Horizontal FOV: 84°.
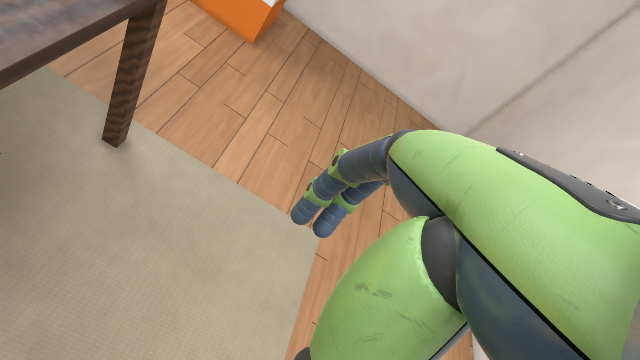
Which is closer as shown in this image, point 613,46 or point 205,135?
point 205,135

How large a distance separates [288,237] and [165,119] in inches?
29.13

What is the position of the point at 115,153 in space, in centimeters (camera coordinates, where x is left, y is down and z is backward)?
(76.2, -9.9, -133.4)

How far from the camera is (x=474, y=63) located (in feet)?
8.710

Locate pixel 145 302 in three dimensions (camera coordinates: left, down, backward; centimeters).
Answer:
(54.8, 38.5, -112.4)

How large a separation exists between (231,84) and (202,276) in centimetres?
106.9

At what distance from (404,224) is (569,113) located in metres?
2.616

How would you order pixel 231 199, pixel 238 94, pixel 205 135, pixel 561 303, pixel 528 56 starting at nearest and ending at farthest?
pixel 561 303, pixel 231 199, pixel 205 135, pixel 238 94, pixel 528 56

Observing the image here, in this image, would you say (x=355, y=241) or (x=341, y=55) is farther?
(x=341, y=55)

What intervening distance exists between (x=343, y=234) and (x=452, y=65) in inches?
67.40

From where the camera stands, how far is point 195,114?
1661 mm

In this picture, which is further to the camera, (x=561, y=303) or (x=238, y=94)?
(x=238, y=94)

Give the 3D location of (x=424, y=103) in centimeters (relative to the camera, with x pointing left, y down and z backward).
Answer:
(-86.4, -63.2, -295.9)

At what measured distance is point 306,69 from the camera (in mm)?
2409

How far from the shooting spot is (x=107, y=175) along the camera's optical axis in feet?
4.178

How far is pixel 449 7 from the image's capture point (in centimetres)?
244.5

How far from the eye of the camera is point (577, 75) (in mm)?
2312

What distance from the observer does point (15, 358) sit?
2.945 feet

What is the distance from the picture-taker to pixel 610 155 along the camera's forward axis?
1791 millimetres

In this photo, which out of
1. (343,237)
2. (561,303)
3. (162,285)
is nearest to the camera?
(561,303)

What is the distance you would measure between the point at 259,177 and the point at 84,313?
2.794ft

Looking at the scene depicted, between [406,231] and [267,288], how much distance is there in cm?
137.7

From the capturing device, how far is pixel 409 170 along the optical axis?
4.03 inches
